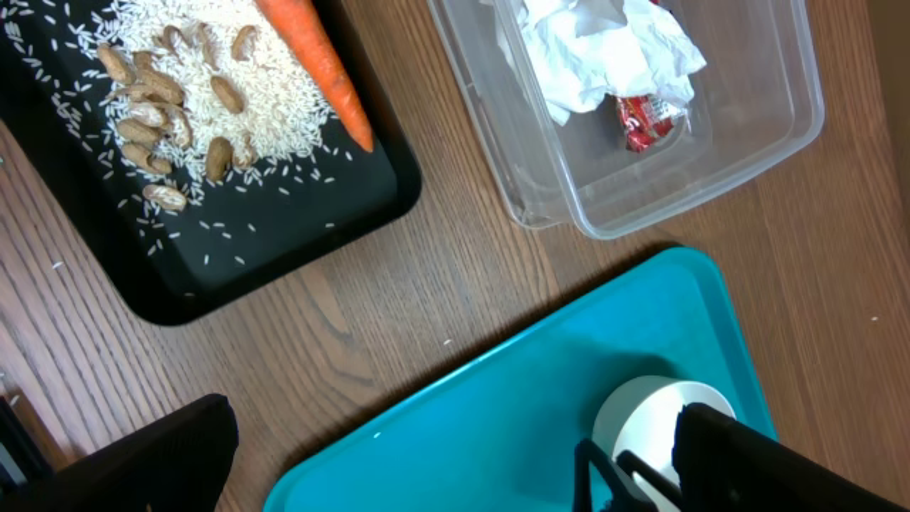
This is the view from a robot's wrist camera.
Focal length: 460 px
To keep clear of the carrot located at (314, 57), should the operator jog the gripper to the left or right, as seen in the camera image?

right

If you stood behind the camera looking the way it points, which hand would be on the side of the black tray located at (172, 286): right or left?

left

